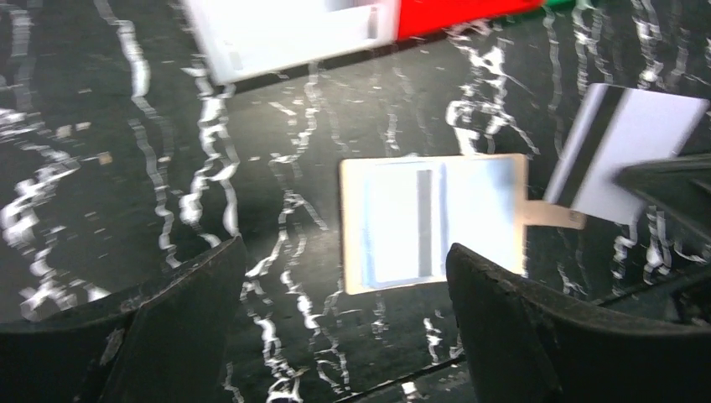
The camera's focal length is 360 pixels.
which way to nudge the arm for the white credit card near <635, 123>, left or right Answer: Right.
What's the remaining forward stroke to the white credit card near <635, 123> in inches? A rough figure will do. Answer: 4 in.
